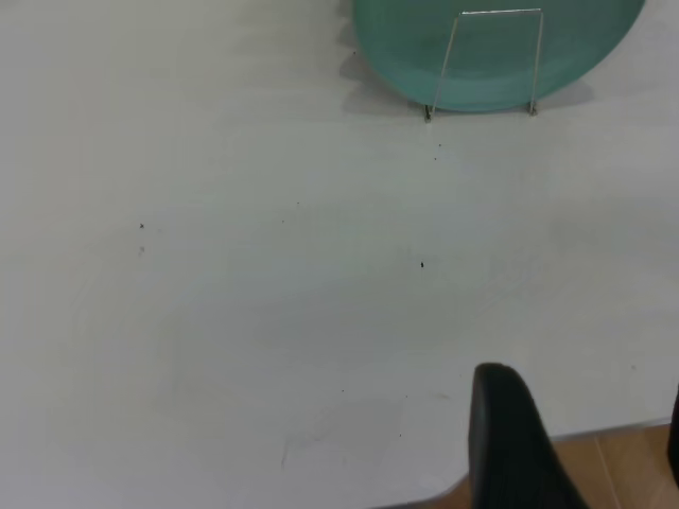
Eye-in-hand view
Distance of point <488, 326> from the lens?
around 0.450 metres

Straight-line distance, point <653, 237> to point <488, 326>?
around 0.140 metres

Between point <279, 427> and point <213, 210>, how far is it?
around 0.179 metres

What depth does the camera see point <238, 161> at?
around 0.525 metres

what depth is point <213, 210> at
around 0.506 metres

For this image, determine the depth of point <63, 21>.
around 0.607 metres

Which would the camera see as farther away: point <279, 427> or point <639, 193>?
point <639, 193>

